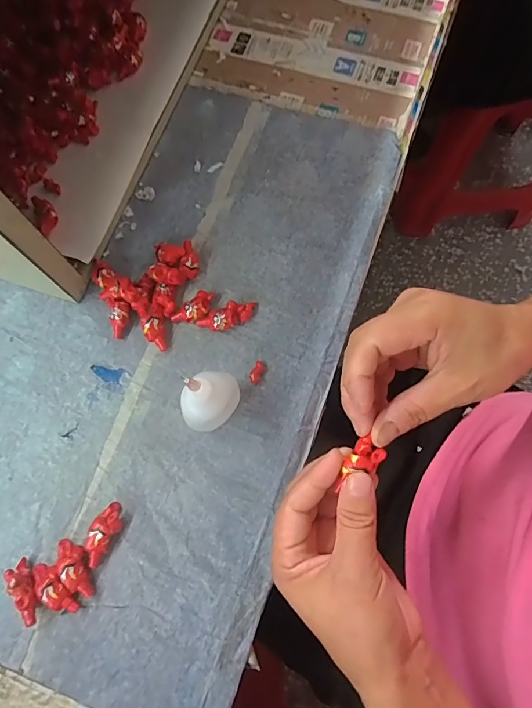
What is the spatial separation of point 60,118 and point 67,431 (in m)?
0.272

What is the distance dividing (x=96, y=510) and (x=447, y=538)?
0.272 m

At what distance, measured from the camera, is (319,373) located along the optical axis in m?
0.336

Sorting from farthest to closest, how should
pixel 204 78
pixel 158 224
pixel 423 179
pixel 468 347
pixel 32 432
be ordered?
pixel 423 179
pixel 204 78
pixel 158 224
pixel 32 432
pixel 468 347

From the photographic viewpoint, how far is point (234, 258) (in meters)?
0.365

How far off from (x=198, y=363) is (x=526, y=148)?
50.71 inches

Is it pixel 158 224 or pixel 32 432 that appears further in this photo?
pixel 158 224

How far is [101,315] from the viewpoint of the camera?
351mm

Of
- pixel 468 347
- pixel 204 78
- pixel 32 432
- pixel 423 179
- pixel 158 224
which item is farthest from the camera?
pixel 423 179

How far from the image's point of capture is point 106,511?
0.970ft

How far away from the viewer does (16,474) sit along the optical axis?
12.39 inches

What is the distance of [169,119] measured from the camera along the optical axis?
404mm

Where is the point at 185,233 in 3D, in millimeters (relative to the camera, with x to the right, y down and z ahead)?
(-70, -104, 373)

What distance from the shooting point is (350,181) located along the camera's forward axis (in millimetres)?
383

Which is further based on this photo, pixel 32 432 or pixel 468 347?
pixel 32 432

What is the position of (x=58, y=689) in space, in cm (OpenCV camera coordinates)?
(-13.9, 22.4, 27.1)

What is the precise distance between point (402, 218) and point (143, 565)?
1.102 metres

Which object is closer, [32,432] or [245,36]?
[32,432]

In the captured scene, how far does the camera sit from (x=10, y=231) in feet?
1.193

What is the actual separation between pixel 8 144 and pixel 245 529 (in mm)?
375

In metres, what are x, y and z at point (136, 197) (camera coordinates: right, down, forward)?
(-0.116, -0.139, 0.383)

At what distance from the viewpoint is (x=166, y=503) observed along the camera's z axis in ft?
1.005

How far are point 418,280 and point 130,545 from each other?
3.369ft
